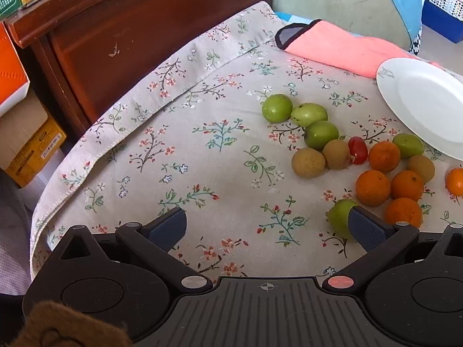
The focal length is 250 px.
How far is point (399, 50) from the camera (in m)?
0.36
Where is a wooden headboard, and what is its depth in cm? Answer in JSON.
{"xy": [133, 17], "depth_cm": 23.4}
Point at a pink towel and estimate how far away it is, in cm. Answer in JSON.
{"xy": [348, 50], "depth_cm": 34.2}
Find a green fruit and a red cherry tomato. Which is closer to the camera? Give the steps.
Green fruit: pixel (340, 213), depth ≈ 18.1 cm
Red cherry tomato: pixel (357, 150), depth ≈ 22.8 cm
Compare the depths: 18.1 < 22.8
Closer to the camera: green fruit
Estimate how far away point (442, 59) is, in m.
1.11
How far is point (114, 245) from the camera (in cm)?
7.8
